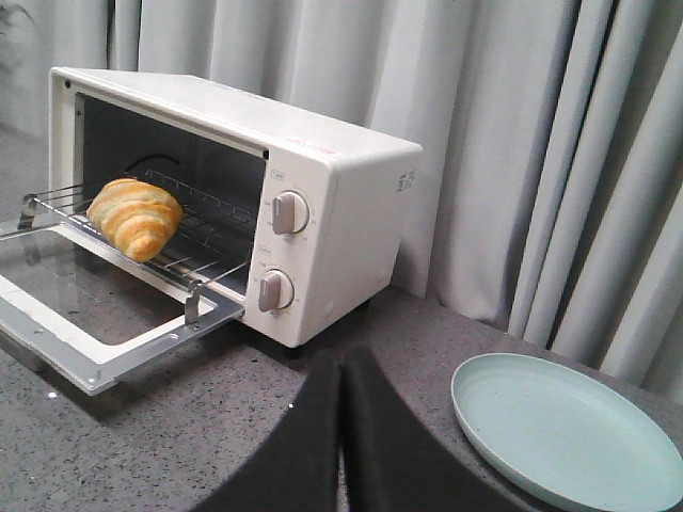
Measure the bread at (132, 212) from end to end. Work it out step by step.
Real span ~ 8.4 cm
Opposite edges: (101, 189), (168, 239)
Span in pixels = sqrt((168 - 101)**2 + (239 - 189)**2) = 84 px
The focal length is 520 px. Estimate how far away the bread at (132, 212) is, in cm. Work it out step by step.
Distance from the camera = focal length * real span / span in pixels = 520 * 8.4 / 84 = 52.0 cm
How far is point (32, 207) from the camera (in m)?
0.561
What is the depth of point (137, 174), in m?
0.668
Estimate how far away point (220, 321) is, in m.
0.479
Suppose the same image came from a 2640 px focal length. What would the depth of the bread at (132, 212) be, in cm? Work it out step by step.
Distance from the camera = focal length * real span / span in pixels = 2640 * 8.4 / 84 = 264.0 cm
